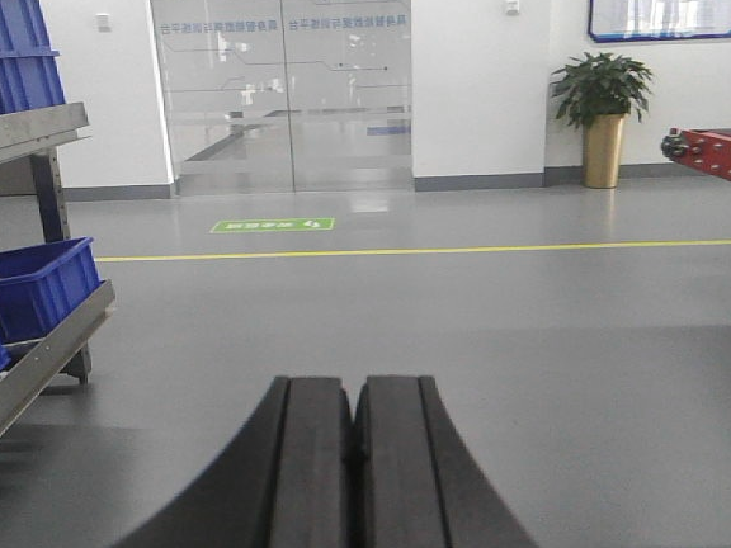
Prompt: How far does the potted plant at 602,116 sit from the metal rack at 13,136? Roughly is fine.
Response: 3.8 m

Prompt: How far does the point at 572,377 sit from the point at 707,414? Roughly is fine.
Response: 0.4 m

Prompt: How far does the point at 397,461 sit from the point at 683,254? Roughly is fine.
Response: 3.3 m

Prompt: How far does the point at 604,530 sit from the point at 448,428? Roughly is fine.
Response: 1.5 m

